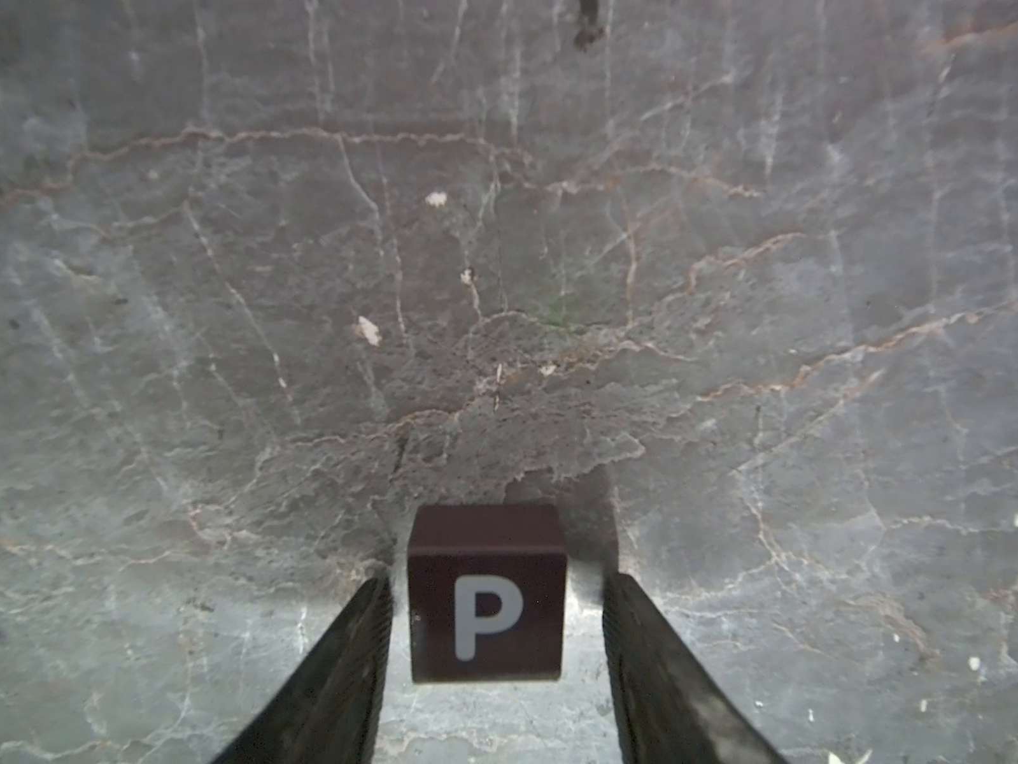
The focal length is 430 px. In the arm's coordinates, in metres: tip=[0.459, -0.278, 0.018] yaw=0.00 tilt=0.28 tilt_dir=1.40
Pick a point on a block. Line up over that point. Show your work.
Block: at (487, 555)
Where the gripper would land: (497, 605)
Error right in the picture ≈ -0.002 m
Error up in the picture ≈ 0.021 m
Picture right, in the arm's axes = (cos(yaw), sin(yaw)) = (cos(0.00), sin(0.00)) = (1.000, 0.000)
Picture up, in the arm's axes = (-sin(yaw), cos(yaw)) = (0.000, 1.000)
Move = error right × picture right + error up × picture up = -0.002 × (1.000, 0.000) + 0.021 × (0.000, 1.000) = (-0.002, 0.021) m
Target = tip + move = (0.459, -0.278) + (-0.002, 0.021) = (0.457, -0.257) m
Distance to move = √((-0.002)² + 0.021²) = 0.021 m
Lined up to begin with (within 0.02 m)? 0.021 ≥ 0.02, so no
